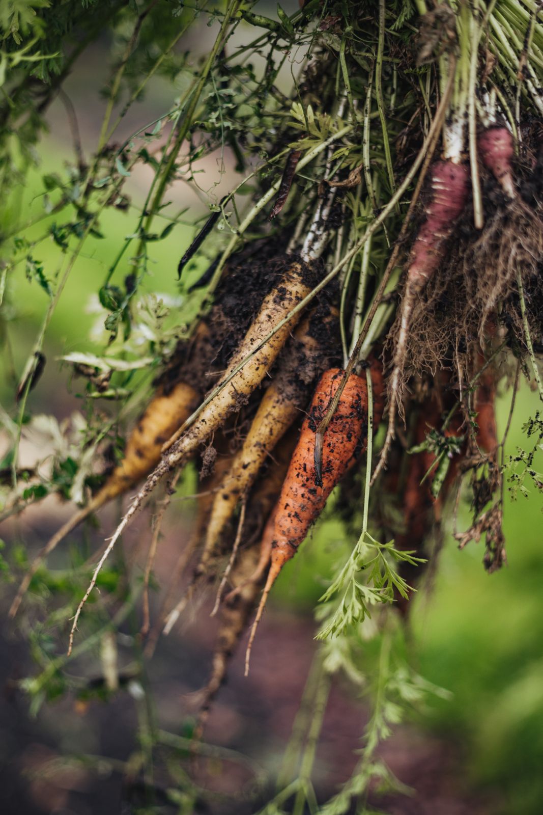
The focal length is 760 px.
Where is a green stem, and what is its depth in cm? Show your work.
Pixel: (266, 200)
Edges: (206, 295), (349, 124)
Span in the image = sqrt((349 - 206)^2 + (295 - 124)^2) = 223 px
Physical span ≈ 10.8 cm
Depth = focal length * physical span / span in the image = 760 * 10.8 / 223 = 36.8 cm
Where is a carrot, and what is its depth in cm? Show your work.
Pixel: (225, 391)
Edges: (68, 652), (309, 267)
Span in the image = sqrt((309 - 68)^2 + (652 - 267)^2) = 454 px
Physical span ≈ 22.5 cm
Depth = focal length * physical span / span in the image = 760 * 22.5 / 454 = 37.7 cm
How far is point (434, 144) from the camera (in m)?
0.326
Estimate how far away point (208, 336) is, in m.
0.399
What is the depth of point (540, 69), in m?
0.355
